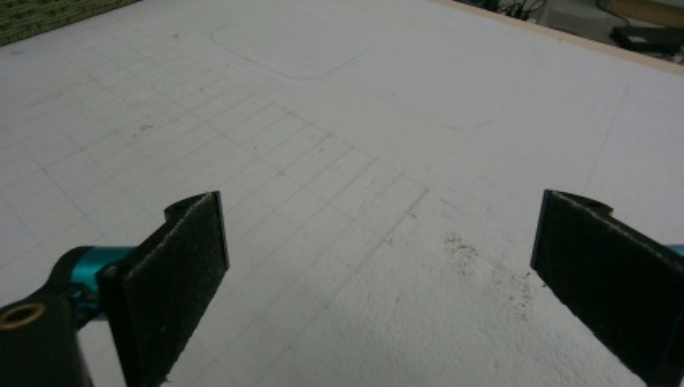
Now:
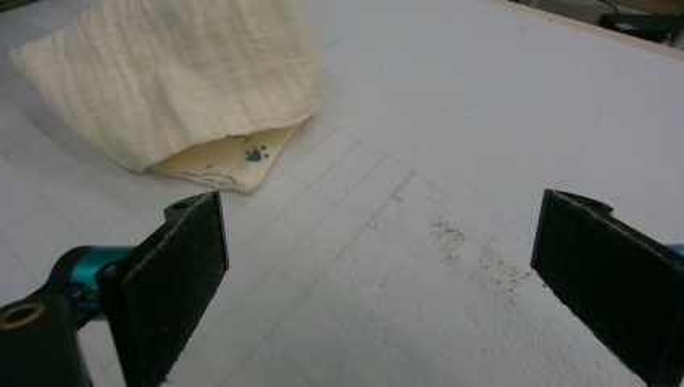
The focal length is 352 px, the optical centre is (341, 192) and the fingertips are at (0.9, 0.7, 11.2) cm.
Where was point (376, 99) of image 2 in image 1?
[391, 117]
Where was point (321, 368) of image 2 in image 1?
[341, 377]
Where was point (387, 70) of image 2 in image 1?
[401, 89]
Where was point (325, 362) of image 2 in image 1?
[344, 371]
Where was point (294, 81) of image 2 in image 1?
[311, 100]
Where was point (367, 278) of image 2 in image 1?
[383, 291]
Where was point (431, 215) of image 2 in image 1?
[445, 231]
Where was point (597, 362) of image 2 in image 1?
[609, 377]
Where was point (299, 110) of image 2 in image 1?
[316, 128]
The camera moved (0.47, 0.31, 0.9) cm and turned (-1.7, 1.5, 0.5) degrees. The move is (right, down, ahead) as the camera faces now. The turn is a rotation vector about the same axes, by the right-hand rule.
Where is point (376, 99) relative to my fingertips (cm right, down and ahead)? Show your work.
Match in image 1: (391, 117)
Lens distortion: small
With the camera's turn undone = (391, 117) rotated by (1.7, -1.5, -0.5) degrees = (381, 106)
Shift in y = 106 - 99 = 7 px, too small to triangulate
Estimated depth ≈ 24.9 cm
Right of the camera = (x - centre x) × depth / focal length = (376 - 341) × 24.9 / 352 = 2.5 cm
Down from the camera = (y - centre y) × depth / focal length = (99 - 192) × 24.9 / 352 = -6.6 cm
Offset = (right, down, depth) - fingertips = (2.5, -6.6, 24.9) - (0.9, 0.7, 11.2) = (1.6, -7.3, 13.7) cm
Between the fingers? no
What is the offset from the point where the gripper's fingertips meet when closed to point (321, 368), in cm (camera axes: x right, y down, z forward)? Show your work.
Match in image 1: (341, 377)
Lens distortion: small
With the camera's turn undone = (341, 377) rotated by (1.7, -1.5, -0.5) degrees = (333, 364)
Shift in x = 333 - 321 = 12 px
Pixels from centre = 333 - 341 = -8 px
Depth = (focal length × move right - pixels from centre × move ahead) / shift = (352 × 0.47 - (-8) × 0.9) / 12 = (165.44 - (-7.2)) / 12 = 172.64 / 12 = 14.4 cm
Right of the camera = (x - centre x) × depth / focal length = (321 - 341) × 14.4 / 352 = -0.8 cm
Down from the camera = (y - centre y) × depth / focal length = (368 - 192) × 14.4 / 352 = 7.2 cm
Offset = (right, down, depth) - fingertips = (-0.8, 7.2, 14.4) - (0.9, 0.7, 11.2) = (-1.7, 6.5, 3.2) cm
Between the fingers? no
